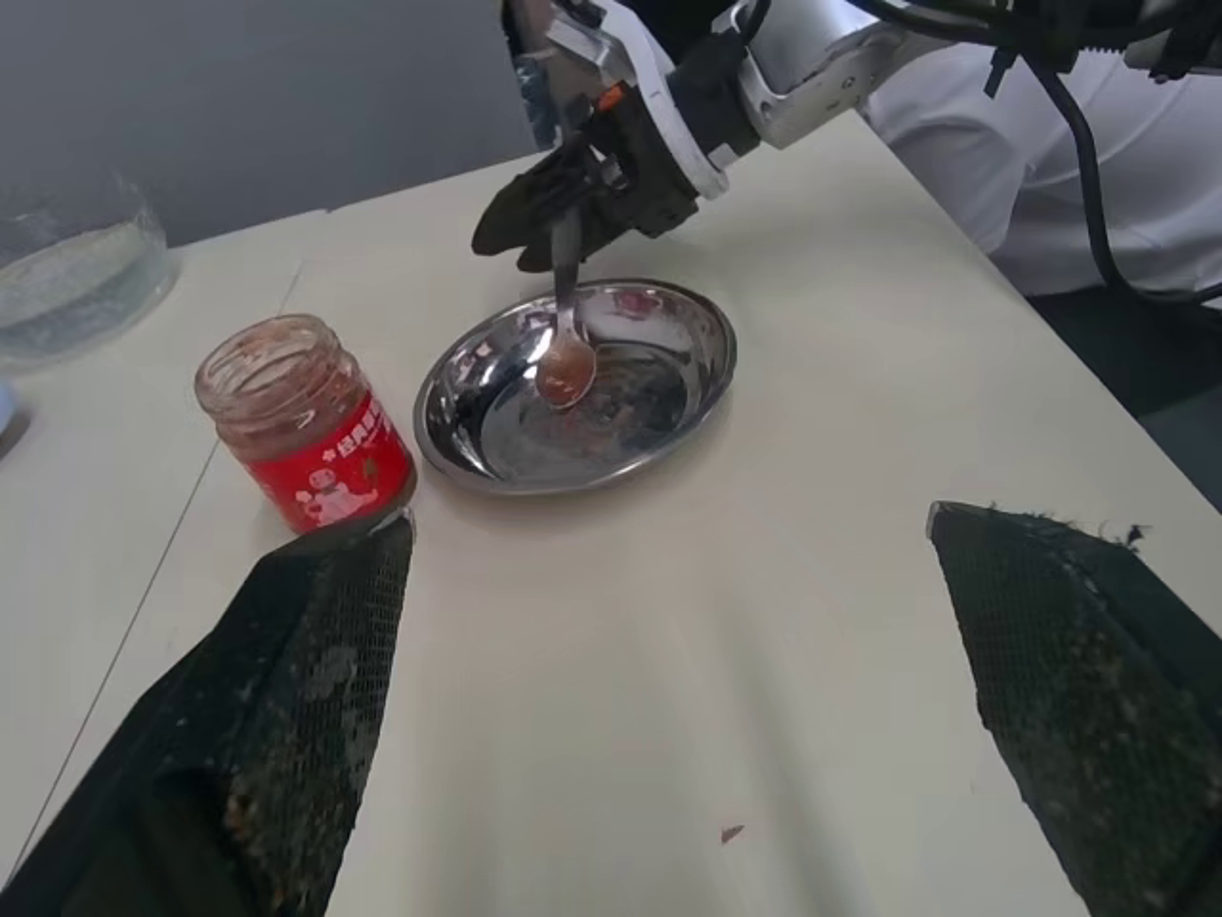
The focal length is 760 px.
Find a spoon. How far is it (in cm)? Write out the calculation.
Pixel: (566, 371)
Edge pixels: (566, 214), (566, 407)
Apparent size = 407 - 214 = 193 px
Real size ≈ 9.0 cm
Depth = focal length × real size / apparent size = 760 × 9.0 / 193 = 35.4 cm
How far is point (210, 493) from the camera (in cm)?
35.5
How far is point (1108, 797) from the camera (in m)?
0.066
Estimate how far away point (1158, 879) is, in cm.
6.1
